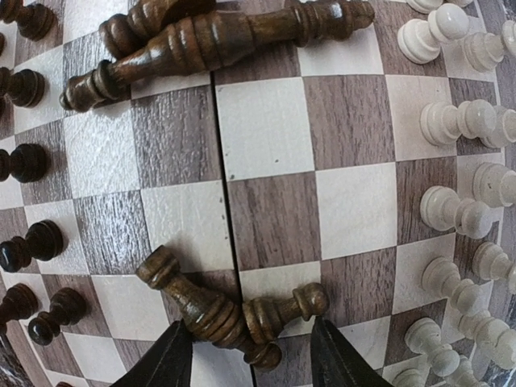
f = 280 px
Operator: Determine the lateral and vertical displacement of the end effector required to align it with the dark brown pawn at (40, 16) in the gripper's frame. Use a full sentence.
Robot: It's 3.3 inches to the left and 4.7 inches up in the gripper's frame.
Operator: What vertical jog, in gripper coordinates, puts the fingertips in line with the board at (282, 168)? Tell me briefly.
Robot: You'd move 2.2 inches up.
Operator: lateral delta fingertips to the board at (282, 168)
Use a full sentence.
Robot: To be in line with the board, the fingertips should slide 0.4 inches to the right.
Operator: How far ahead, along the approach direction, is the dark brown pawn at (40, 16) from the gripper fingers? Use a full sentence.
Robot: The forward offset of the dark brown pawn at (40, 16) from the gripper's fingertips along the tool axis is 1.3 inches.
